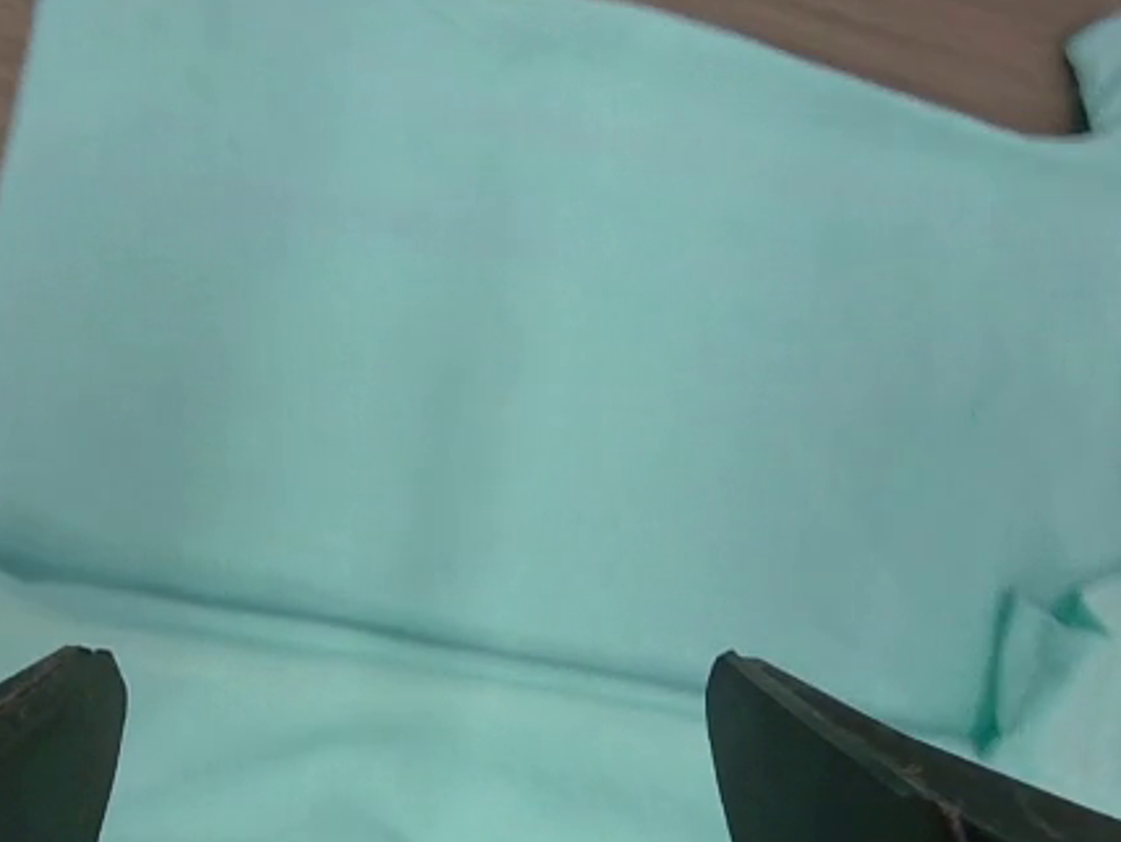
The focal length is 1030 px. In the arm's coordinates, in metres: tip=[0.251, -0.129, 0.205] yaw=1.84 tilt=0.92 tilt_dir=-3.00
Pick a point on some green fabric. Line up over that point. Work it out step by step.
Green fabric: at (482, 343)
Going straight down, the gripper lands at: (320, 632)
Offset right in the image: about 0.053 m
Offset up in the image: about 0.095 m
Image right, in the arm's axes = (cos(yaw), sin(yaw)) = (cos(1.84), sin(1.84)) = (-0.266, 0.964)
Image up, in the arm's axes = (-sin(yaw), cos(yaw)) = (-0.964, -0.266)
Move = offset right * image right + offset up * image up = 0.053 * (-0.266, 0.964) + 0.095 * (-0.964, -0.266) = (-0.106, 0.026) m
Target = tip + move = (0.251, -0.129) + (-0.106, 0.026) = (0.145, -0.103) m
Distance to move = sqrt((-0.106)^2 + 0.026^2) = 0.109 m
Already lined up (within 0.02 m)? 0.109 >= 0.02, so no
